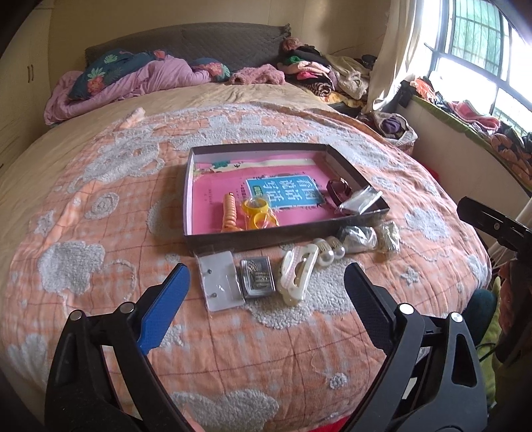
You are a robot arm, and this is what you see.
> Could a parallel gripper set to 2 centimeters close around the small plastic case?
no
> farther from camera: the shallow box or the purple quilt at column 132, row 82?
purple quilt
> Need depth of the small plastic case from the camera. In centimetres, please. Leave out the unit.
21
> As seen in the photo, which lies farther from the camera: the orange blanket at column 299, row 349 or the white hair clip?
white hair clip
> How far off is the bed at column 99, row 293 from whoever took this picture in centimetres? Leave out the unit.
17
